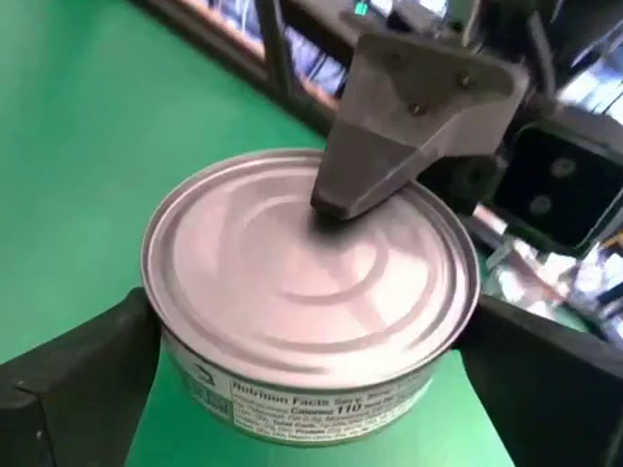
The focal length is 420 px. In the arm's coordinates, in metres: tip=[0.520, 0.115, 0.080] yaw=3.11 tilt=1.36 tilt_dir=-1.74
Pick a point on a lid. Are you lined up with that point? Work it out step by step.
Lid: at (265, 260)
Going straight down, the gripper lands at: (310, 306)
Offset right in the picture ≈ -0.018 m
Offset up in the picture ≈ 0.000 m
Picture right, in the arm's axes = (cos(yaw), sin(yaw)) = (cos(3.11), sin(3.11)) = (-1.000, 0.032)
Picture up, in the arm's axes = (-sin(yaw), cos(yaw)) = (-0.032, -1.000)
Move = offset right * picture right + offset up * picture up = -0.018 * (-1.000, 0.032) + 0.000 * (-0.032, -1.000) = (0.018, -0.001) m
Goal = tip + move = (0.520, 0.115) + (0.018, -0.001) = (0.538, 0.114) m
Distance to move = sqrt(0.018^2 + (-0.001)^2) = 0.018 m
Lined up (within 0.02 m)? 0.018 < 0.02, so yes
